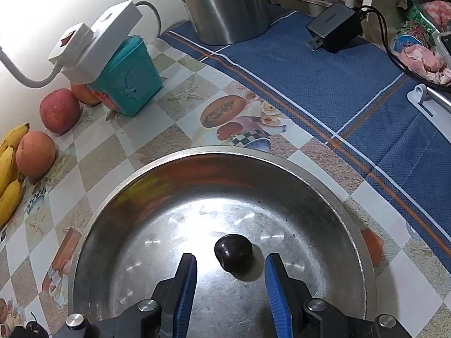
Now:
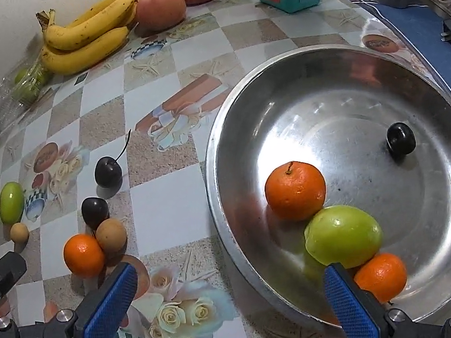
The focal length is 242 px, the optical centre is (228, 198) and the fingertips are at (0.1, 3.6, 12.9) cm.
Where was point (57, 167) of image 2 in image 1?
[10, 320]
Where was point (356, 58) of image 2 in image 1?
[174, 169]
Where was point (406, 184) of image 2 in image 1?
[251, 298]
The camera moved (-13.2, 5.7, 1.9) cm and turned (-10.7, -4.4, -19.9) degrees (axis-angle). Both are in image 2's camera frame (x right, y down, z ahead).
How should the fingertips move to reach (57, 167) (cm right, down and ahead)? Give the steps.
Same point in image 1: (10, 320)
Lens distortion: too large to triangulate
Estimated depth ≈ 23.1 cm
Right of the camera ≈ -20.0 cm
Down from the camera ≈ -3.6 cm
Offset = (right, down, depth) − fingertips = (-20.0, -3.6, 23.1) − (0.1, 3.6, 12.9) = (-20.1, -7.2, 10.2) cm
If I closed now, would that point be between the fingertips? no
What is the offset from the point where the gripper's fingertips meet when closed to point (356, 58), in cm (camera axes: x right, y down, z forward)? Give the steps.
Same point in image 1: (174, 169)
Lens distortion: too large to triangulate
Estimated depth ≈ 17.0 cm
Right of the camera ≈ 11.6 cm
Down from the camera ≈ -12.6 cm
Offset = (right, down, depth) − fingertips = (11.6, -12.6, 17.0) − (0.1, 3.6, 12.9) = (11.5, -16.2, 4.1) cm
If I closed now, would that point be between the fingertips? no
